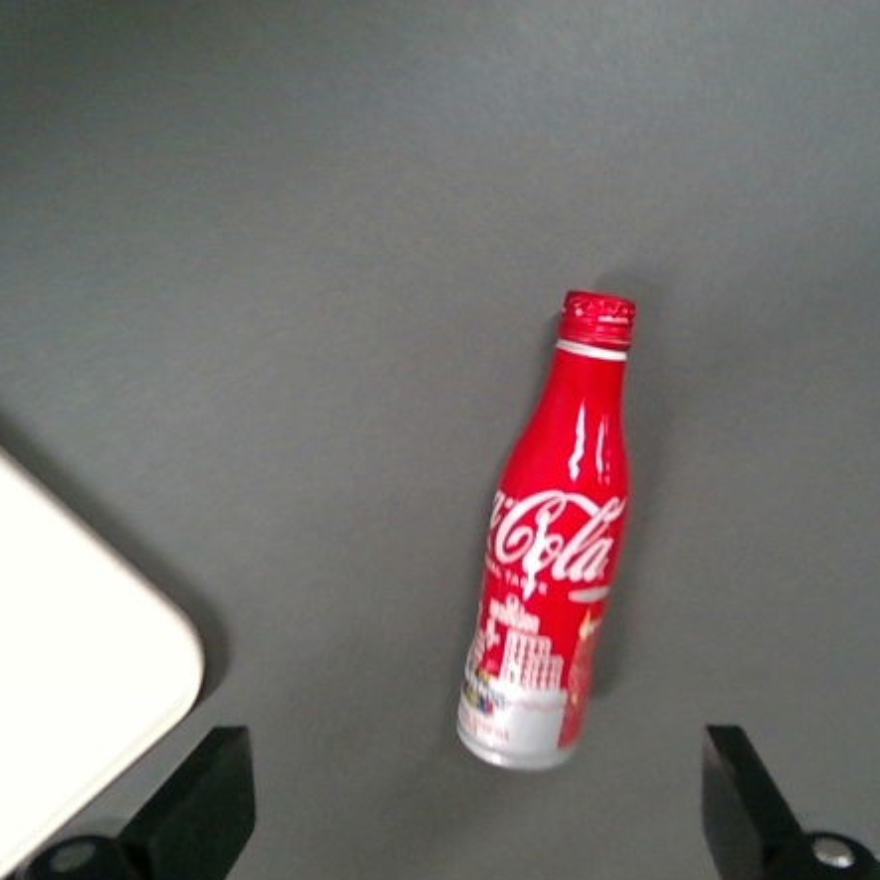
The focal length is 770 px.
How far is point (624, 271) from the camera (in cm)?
30.6
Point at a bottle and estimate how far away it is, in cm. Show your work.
Pixel: (559, 507)
Edge pixels: (511, 768), (599, 295)
Span in the image = sqrt((599 - 511)**2 + (768 - 295)**2) = 481 px
Real span ~ 18.0 cm
Distance = focal length * real span / span in the image = 770 * 18.0 / 481 = 28.8 cm
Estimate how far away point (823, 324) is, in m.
0.316
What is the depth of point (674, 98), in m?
0.292
